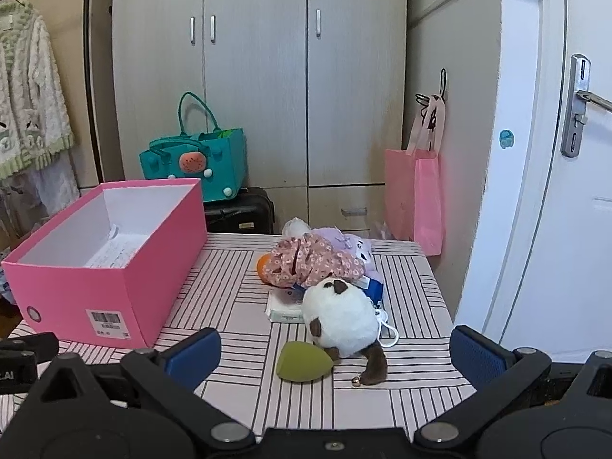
**Give me the width of the olive-green egg-shaped sponge, please. A rough figure will do. Spell it out.**
Fifty-five millimetres.

**I want to know how far the olive-green egg-shaped sponge is from the camera. A rough figure will do. Spell it out.**
Three hundred thirty millimetres.

**what is distance of the white-and-brown plush animal @ column 339, row 315 to the camera
A rough figure will do. Spell it out.**
Three hundred thirty-eight millimetres.

